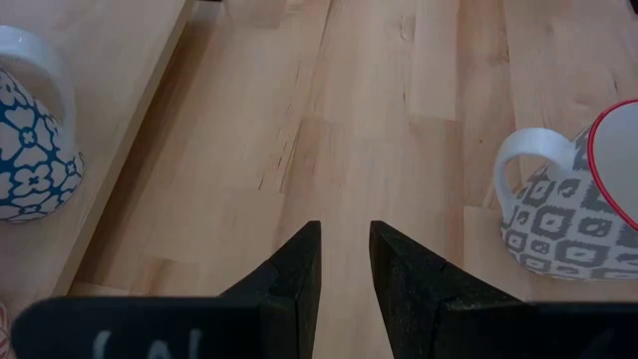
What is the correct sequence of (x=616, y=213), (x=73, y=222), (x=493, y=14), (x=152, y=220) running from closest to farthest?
(x=616, y=213) < (x=73, y=222) < (x=152, y=220) < (x=493, y=14)

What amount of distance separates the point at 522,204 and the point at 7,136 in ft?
0.935

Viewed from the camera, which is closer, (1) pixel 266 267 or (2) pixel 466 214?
(1) pixel 266 267

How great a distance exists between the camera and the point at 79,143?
0.222 m

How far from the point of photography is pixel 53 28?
0.888 ft

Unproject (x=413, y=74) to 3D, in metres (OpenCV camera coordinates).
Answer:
(0.086, -0.102, 0.302)

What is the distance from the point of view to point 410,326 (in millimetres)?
73

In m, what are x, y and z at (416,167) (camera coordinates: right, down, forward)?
(0.077, -0.013, 0.262)

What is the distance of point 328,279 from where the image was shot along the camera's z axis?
22.7 cm

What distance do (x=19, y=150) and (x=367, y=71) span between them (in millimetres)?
258

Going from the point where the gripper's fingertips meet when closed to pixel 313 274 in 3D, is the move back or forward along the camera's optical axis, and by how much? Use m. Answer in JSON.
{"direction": "back", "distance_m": 0.029}

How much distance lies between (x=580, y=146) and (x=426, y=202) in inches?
4.31

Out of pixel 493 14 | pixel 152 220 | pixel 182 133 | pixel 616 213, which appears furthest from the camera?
pixel 493 14

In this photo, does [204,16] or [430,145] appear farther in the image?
[204,16]

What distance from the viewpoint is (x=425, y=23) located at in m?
0.330

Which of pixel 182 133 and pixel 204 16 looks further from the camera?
pixel 204 16

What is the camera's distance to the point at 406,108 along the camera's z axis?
286mm

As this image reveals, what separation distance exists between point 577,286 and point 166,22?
376 mm

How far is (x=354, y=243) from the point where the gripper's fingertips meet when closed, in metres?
0.131

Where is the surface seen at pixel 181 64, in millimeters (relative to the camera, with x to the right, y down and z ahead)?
(-135, -114, 310)

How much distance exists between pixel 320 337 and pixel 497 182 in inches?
5.92

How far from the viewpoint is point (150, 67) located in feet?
0.819

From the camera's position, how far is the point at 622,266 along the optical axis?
15.6cm

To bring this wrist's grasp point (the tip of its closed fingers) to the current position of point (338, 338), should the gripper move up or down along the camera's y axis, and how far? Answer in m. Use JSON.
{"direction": "down", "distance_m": 0.084}

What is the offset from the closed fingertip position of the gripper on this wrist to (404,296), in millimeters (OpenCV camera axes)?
(9, 8, -34)

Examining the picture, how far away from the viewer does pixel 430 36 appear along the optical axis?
32.3 cm

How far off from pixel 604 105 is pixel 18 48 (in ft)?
1.348
